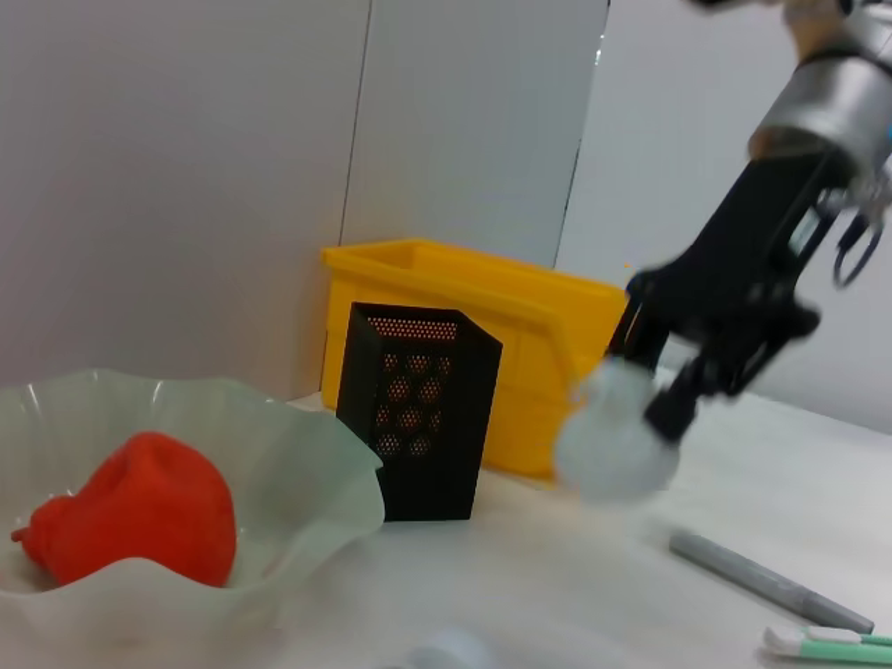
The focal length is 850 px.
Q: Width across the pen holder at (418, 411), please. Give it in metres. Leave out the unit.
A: 0.091
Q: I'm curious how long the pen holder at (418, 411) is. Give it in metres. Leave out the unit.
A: 0.132
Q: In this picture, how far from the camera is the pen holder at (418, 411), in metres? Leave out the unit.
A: 0.467
